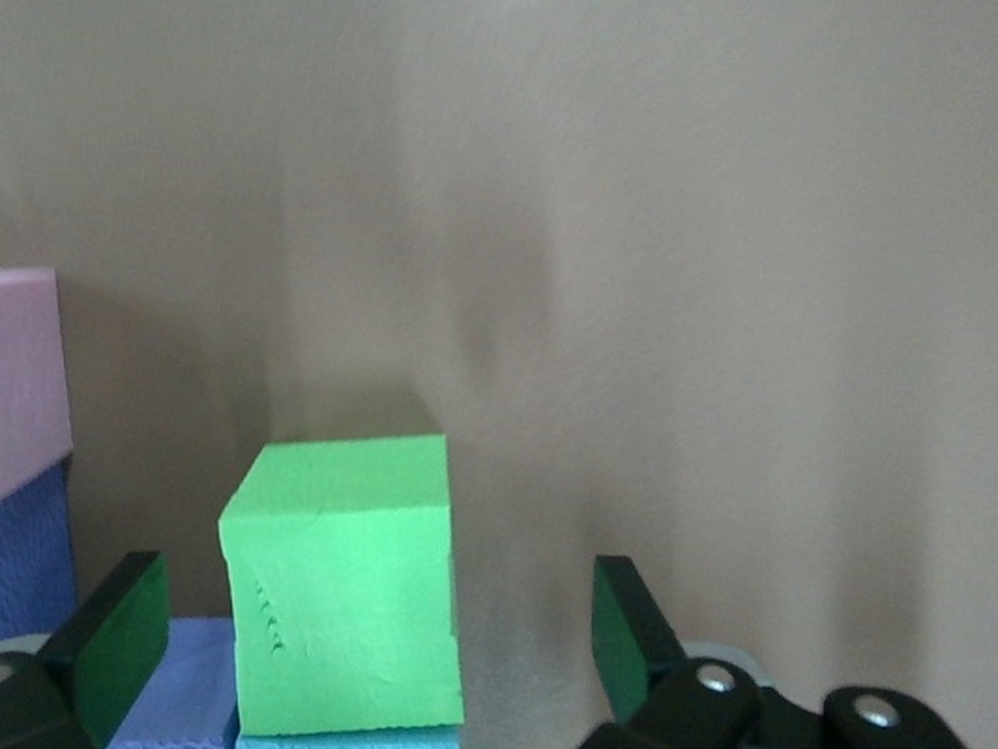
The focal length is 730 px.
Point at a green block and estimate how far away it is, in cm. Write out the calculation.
Pixel: (334, 528)
Edge pixels: (233, 592), (451, 579)
Size in pixels = sqrt((451 - 233)^2 + (592 - 579)^2) = 218 px
True size ≈ 5.4 cm
Depth = focal length * true size / size in pixels = 730 * 5.4 / 218 = 18.1 cm
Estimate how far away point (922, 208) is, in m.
0.229
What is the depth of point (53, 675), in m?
0.112
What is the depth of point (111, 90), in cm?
22.5
